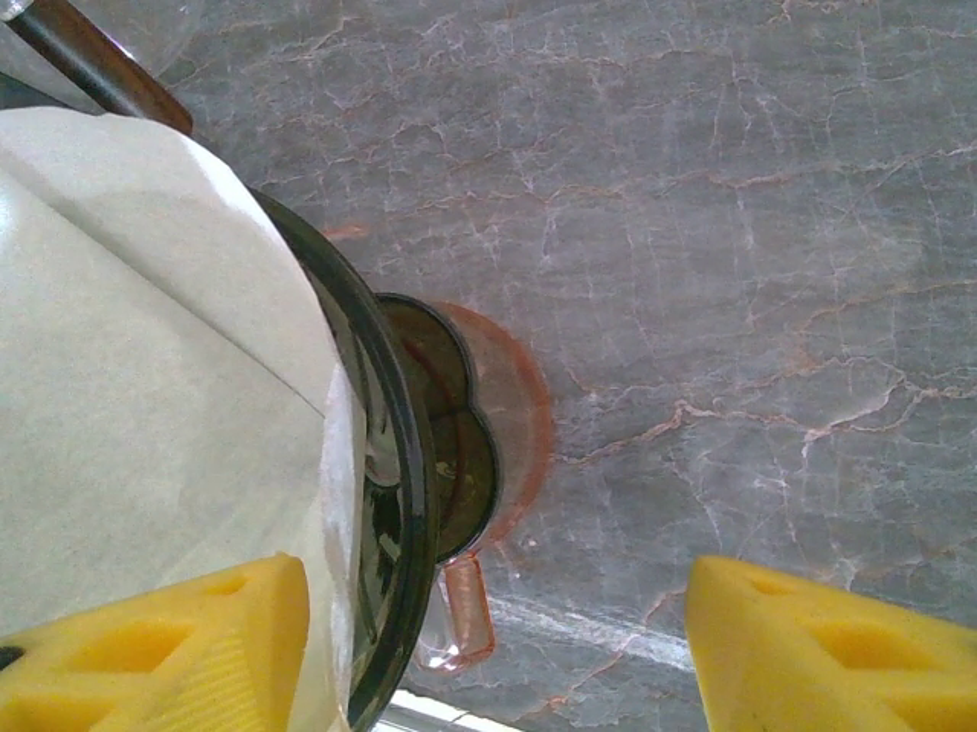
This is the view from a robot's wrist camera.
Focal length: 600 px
Q: How far in the gripper's pointing direction does the brown handle at (52, 26) lie beyond the fingertips?
A: 165 millimeters
Q: the move, not forward, that aims the claw at the brown handle at (52, 26)?
A: left by 152 millimeters, up by 87 millimeters
